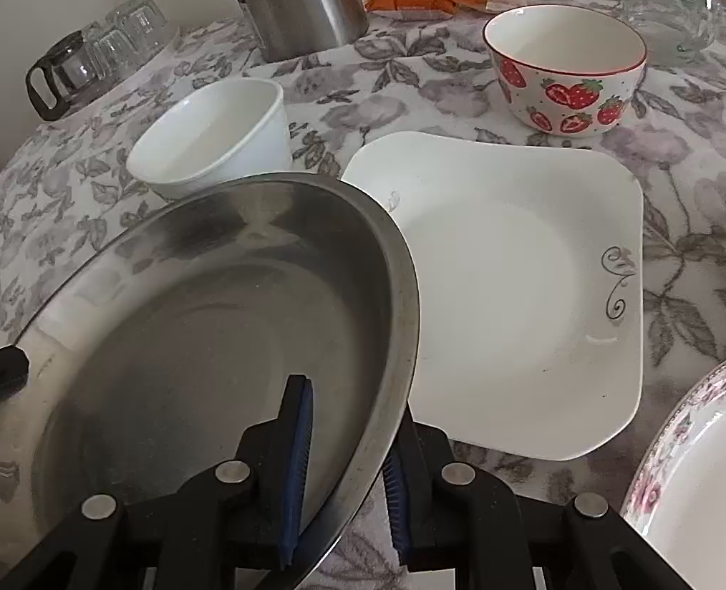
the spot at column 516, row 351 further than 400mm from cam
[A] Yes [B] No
B
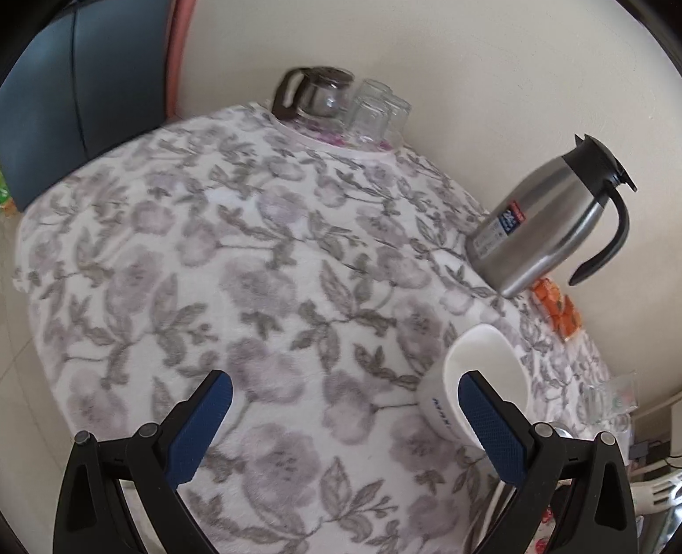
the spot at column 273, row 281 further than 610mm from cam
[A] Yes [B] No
B
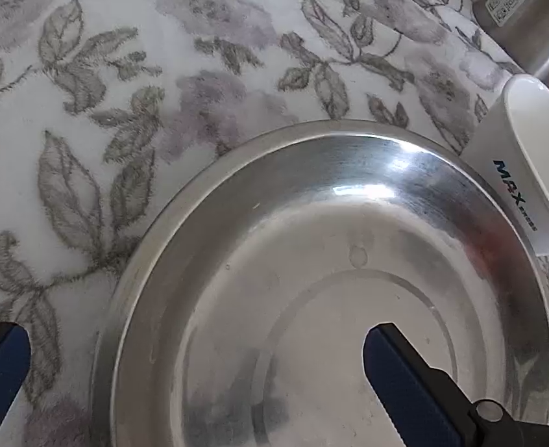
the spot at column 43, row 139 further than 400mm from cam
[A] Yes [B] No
B
